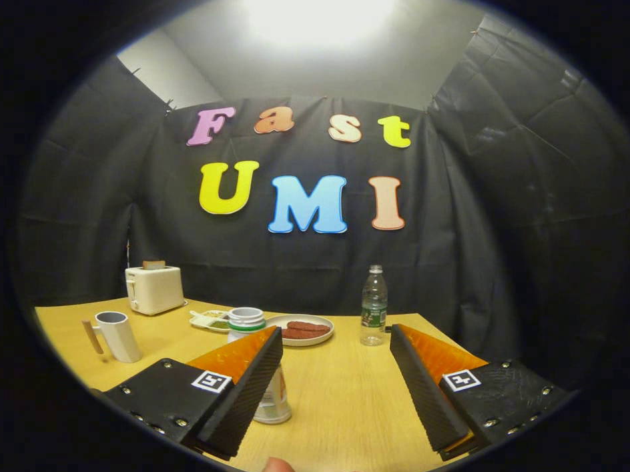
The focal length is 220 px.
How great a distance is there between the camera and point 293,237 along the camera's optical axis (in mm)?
1038

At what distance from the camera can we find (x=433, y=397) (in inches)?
2.10

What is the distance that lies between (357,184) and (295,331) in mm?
831

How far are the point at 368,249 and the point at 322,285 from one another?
0.961ft

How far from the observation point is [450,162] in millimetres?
976

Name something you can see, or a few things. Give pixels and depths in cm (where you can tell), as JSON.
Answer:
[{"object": "small dish", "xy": [211, 320], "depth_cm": 56.9}, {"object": "wooden desk", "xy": [342, 395], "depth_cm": 27.3}, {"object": "white bottle", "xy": [271, 395]}, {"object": "toaster", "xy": [154, 288], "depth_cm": 63.2}, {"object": "grey-white cup", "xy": [117, 336]}, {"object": "clear water bottle", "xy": [374, 306]}]

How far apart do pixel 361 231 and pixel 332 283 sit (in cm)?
31.5

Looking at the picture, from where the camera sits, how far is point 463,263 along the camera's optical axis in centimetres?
82.8

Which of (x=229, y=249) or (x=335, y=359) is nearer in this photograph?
(x=335, y=359)

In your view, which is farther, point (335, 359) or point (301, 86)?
point (301, 86)

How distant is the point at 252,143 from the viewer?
3.806 feet

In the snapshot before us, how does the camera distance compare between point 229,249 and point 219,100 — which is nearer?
point 229,249

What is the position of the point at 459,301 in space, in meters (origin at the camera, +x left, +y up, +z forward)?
(-0.658, -0.344, 0.807)

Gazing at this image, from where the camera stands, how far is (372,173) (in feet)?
3.50

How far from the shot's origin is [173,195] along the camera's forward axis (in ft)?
3.83

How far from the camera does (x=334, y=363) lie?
1.303 ft

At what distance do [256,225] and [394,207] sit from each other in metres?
0.69

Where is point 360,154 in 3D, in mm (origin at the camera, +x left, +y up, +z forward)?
(-235, 507, 1085)
